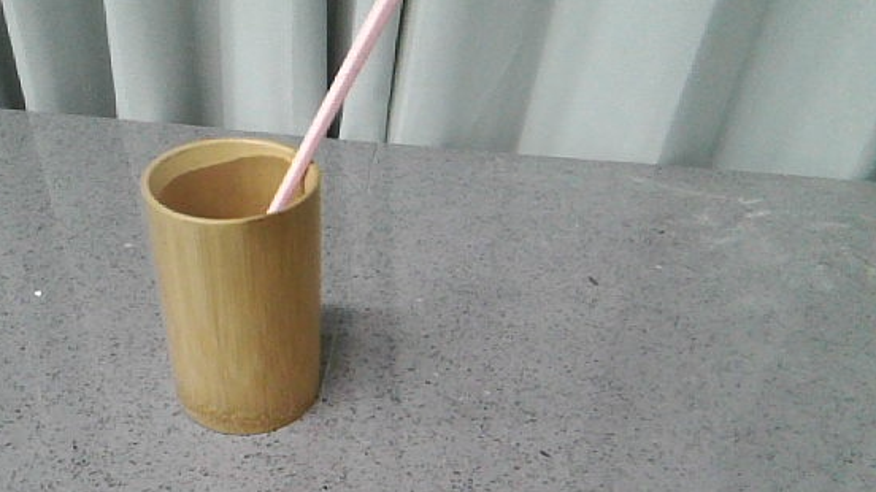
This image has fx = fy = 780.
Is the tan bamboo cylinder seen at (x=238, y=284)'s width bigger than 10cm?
no

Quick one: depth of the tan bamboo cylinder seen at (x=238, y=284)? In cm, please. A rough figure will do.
The tan bamboo cylinder seen at (x=238, y=284) sits about 34cm away.

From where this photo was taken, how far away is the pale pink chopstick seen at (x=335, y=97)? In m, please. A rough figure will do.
The depth is 0.35m.

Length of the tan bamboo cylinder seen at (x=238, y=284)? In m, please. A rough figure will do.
Somewhere around 0.15m.

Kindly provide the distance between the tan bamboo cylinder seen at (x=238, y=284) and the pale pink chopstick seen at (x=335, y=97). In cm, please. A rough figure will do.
approx 10cm

